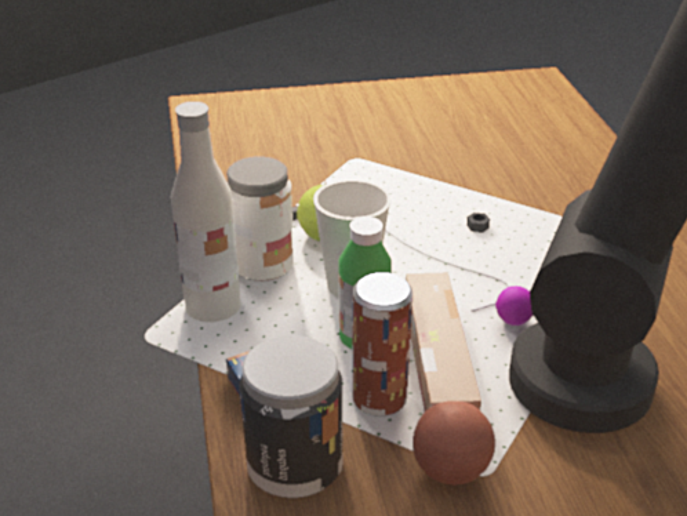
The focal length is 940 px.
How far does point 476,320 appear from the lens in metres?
1.004

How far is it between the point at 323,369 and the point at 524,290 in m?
0.304

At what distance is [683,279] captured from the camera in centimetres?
106.7

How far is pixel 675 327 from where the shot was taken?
3.263 feet

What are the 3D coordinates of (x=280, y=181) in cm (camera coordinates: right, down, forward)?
(-6.6, -8.0, 100.1)

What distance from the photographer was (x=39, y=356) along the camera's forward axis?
6.662 ft

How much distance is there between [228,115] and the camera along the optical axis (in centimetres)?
140.3

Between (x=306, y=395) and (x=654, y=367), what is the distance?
358 mm

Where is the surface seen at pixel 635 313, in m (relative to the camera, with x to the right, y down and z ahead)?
(0.244, 0.047, 0.783)

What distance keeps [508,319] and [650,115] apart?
317mm

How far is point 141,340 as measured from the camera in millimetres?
2076

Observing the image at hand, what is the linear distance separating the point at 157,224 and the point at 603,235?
1.822m

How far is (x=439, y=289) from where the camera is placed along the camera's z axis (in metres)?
0.982

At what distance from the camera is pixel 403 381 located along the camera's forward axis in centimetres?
86.6

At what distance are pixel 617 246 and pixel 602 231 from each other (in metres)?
0.018

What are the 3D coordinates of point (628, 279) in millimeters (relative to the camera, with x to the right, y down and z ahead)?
(233, 17, 769)

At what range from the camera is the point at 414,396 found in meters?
0.907
